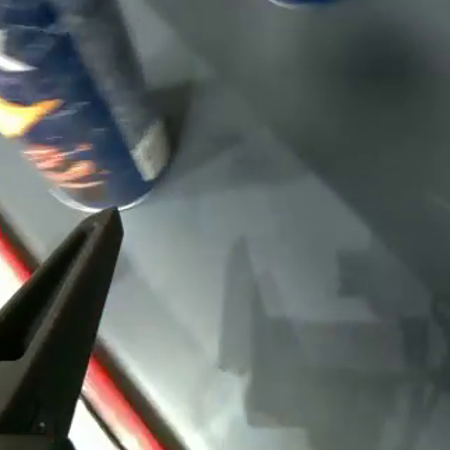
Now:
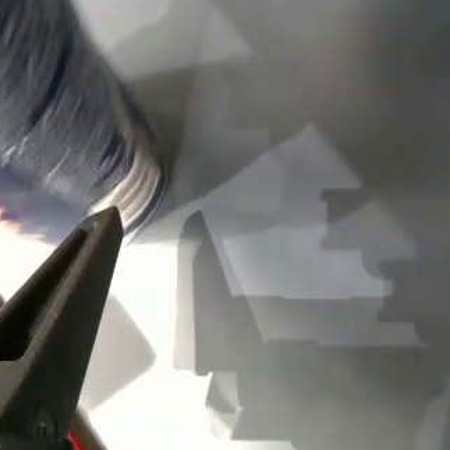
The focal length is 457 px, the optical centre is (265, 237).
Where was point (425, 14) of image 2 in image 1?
[316, 14]
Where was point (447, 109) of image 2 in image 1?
[335, 77]
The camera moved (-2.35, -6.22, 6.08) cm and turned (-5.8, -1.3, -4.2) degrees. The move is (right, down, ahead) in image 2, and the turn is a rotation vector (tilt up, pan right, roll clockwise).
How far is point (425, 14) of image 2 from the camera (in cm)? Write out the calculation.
Same point in image 1: (316, 14)
Lens distortion: small
Corrected for the turn = (316, 14) rotated by (5.8, 1.3, 4.2) degrees = (349, -42)
Disparity in x = 349 - 425 = -76 px
Pixels from centre = 349 - 265 = 84 px
Depth = (focal length * move right - pixels from centre * move ahead) / disparity = (457 * (-2.35) - 84 * 6.08) / (-76) = (-1073.95 - 510.72) / (-76) = -1584.67 / (-76) = 20.9 cm
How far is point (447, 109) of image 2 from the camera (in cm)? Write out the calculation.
Same point in image 1: (335, 77)
Lens distortion: small
Corrected for the turn = (335, 77) rotated by (5.8, 1.3, 4.2) degrees = (363, 29)
Disparity in x = 363 - 447 = -84 px
Pixels from centre = 363 - 265 = 98 px
Depth = (focal length * move right - pixels from centre * move ahead) / disparity = (457 * (-2.35) - 98 * 6.08) / (-84) = (-1073.95 - 595.84) / (-84) = -1669.79 / (-84) = 19.9 cm
